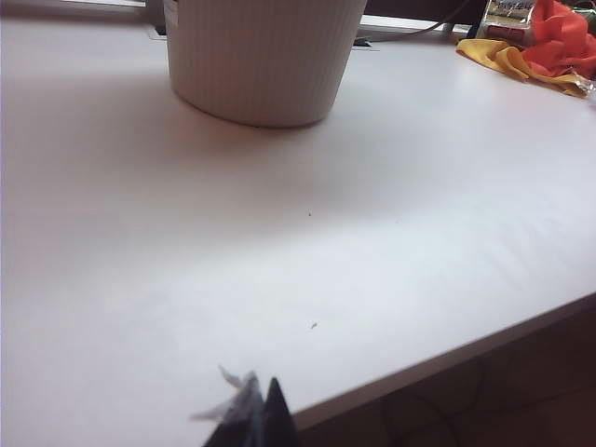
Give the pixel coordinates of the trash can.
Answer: (265, 56)
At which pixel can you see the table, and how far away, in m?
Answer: (280, 234), 0.32 meters
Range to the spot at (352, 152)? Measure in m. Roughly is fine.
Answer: I'd say 0.44 meters.
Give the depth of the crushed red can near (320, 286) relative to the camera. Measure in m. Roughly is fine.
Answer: I can't answer that: there isn't a crushed red can in the photo.
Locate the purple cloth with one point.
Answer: I don't see any purple cloth in this image.
